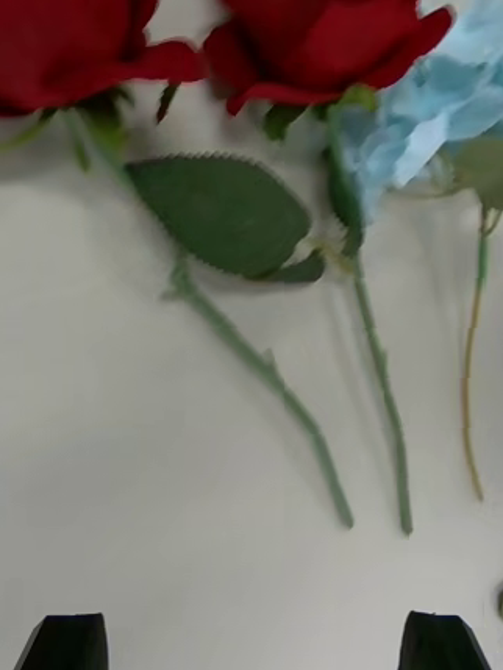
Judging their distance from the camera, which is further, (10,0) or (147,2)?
(147,2)

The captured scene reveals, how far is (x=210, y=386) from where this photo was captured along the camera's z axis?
26.8 centimetres

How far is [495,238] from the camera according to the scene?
37.9 centimetres

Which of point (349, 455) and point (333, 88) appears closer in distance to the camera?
point (333, 88)

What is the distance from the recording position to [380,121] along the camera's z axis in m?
0.264

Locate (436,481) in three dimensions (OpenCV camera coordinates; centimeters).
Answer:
(11.2, 8.9, 37.1)

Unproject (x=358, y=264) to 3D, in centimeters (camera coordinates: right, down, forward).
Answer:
(5.3, -3.5, 30.4)

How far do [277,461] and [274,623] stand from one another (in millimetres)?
84

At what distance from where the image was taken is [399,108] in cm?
25.9

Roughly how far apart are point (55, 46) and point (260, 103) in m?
0.118

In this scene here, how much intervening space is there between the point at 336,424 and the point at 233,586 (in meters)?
0.093

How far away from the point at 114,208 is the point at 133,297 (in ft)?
0.115

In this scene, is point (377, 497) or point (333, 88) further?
point (377, 497)

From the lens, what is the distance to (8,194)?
21.2 cm

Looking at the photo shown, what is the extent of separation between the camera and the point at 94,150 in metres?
0.226

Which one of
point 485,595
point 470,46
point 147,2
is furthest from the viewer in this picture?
point 485,595

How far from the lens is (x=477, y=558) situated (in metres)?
0.406

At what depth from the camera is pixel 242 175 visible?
227 millimetres

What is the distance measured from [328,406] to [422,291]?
9.0cm

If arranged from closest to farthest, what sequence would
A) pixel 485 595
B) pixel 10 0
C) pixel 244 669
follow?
1. pixel 10 0
2. pixel 244 669
3. pixel 485 595

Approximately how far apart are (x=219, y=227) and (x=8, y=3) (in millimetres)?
100

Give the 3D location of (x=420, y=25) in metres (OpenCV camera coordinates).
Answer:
(0.061, -0.112, 0.218)

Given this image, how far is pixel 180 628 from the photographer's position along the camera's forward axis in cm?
27.3
